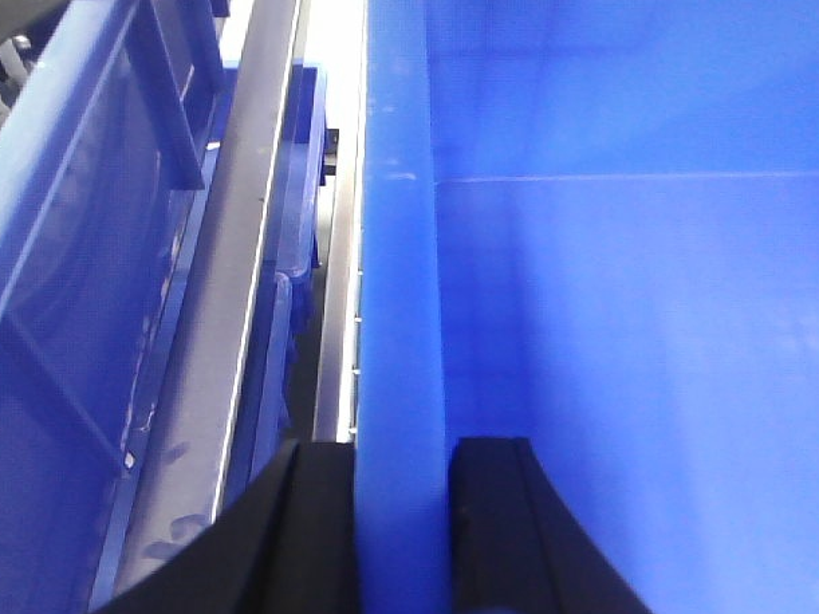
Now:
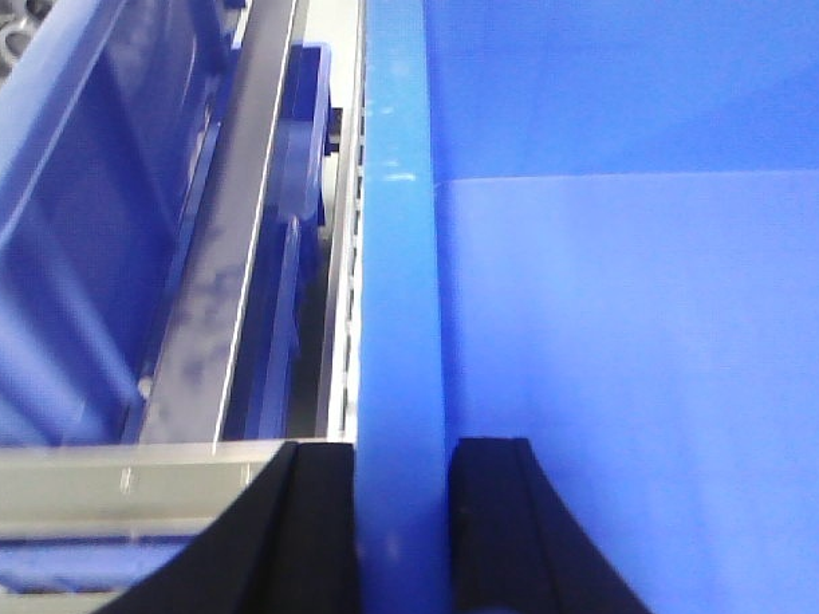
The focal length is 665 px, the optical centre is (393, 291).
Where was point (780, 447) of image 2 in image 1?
[768, 421]
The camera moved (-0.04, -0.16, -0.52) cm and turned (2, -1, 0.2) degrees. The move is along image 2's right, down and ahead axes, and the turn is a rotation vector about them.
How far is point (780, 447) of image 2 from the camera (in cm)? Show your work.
In image 1: (768, 421)
Lens distortion: small
Without the rotation = (768, 421) rotated by (-2, 1, -0.2) degrees = (787, 445)
Shift in x = 787 − 780 = 7 px, too small to triangulate
Estimated depth ≈ 27.6 cm
